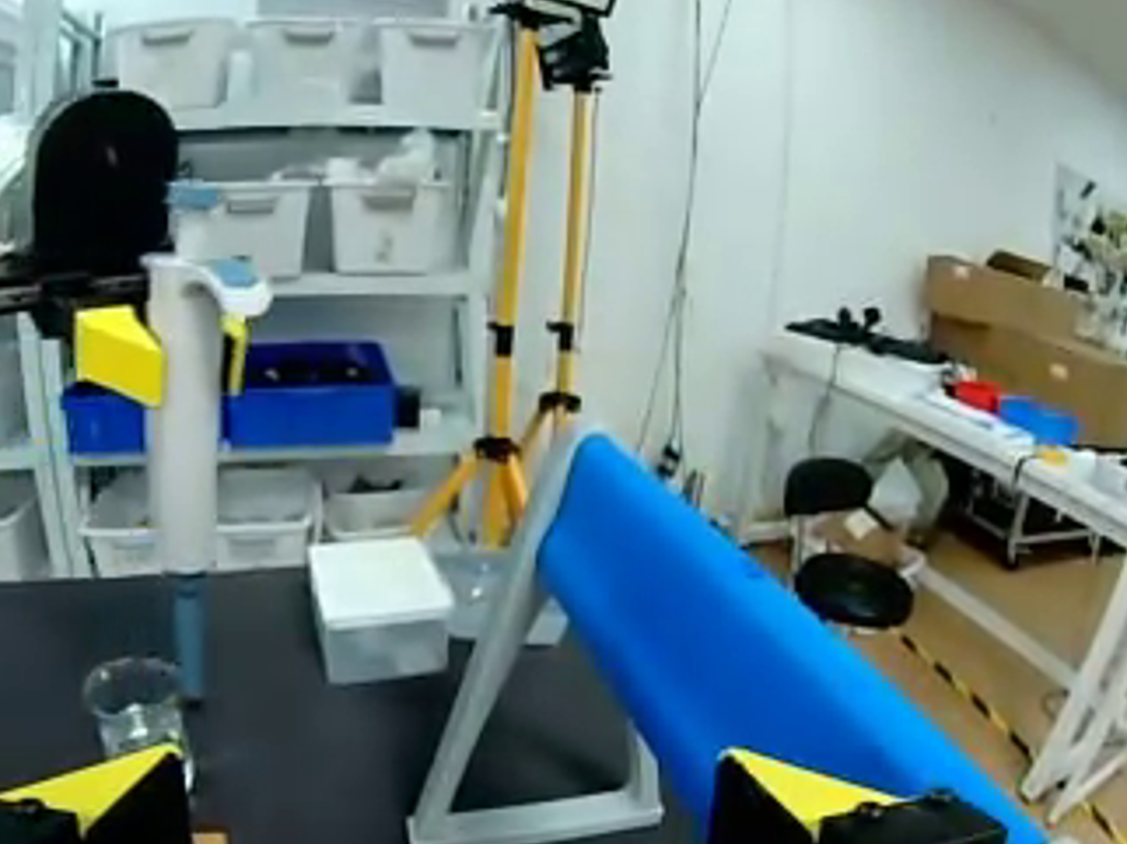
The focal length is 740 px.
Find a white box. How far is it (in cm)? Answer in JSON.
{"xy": [383, 593], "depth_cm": 59.3}
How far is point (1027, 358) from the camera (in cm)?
231.0
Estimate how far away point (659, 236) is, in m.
2.419
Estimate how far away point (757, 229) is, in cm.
249.3
